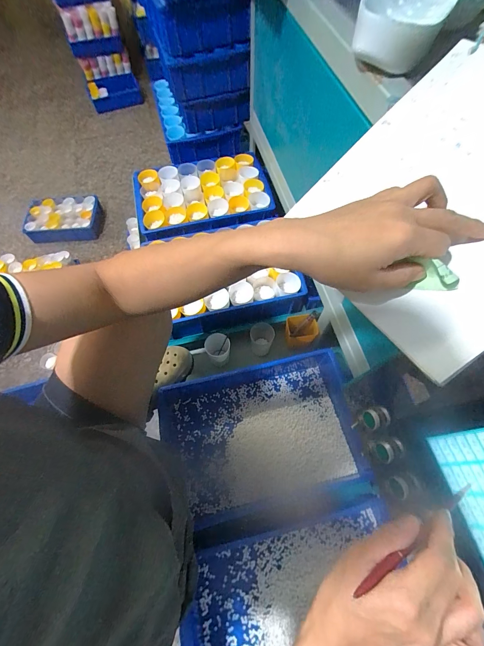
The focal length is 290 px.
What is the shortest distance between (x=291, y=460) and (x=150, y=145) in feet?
7.019

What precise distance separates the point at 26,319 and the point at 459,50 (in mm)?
527

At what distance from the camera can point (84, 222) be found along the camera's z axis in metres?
1.602

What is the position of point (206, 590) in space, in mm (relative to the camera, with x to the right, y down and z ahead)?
(-67, 504, 547)

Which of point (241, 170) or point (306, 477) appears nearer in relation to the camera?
point (306, 477)

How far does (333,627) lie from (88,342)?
378mm

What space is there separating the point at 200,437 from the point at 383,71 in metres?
0.714

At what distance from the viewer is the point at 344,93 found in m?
0.495

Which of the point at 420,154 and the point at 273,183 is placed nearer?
the point at 420,154

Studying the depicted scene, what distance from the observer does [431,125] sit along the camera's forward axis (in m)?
0.298

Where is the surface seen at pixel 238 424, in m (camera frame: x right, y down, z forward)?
(-0.009, 0.239, 0.682)

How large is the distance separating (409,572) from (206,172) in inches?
38.54

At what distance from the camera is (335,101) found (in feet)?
1.770

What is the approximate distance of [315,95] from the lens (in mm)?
579

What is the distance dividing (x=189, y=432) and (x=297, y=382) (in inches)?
11.30

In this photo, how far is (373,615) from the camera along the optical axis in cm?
21.9

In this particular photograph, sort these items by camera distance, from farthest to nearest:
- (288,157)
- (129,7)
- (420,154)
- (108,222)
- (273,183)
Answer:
(129,7)
(108,222)
(273,183)
(288,157)
(420,154)

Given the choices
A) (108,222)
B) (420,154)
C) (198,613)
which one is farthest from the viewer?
(108,222)

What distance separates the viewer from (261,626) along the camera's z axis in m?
0.525

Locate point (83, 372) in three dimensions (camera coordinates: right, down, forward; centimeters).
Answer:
(-21.5, 6.7, 39.4)

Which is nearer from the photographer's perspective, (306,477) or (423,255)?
(423,255)

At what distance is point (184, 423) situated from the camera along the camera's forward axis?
0.682 meters

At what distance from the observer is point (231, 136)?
3.362 ft
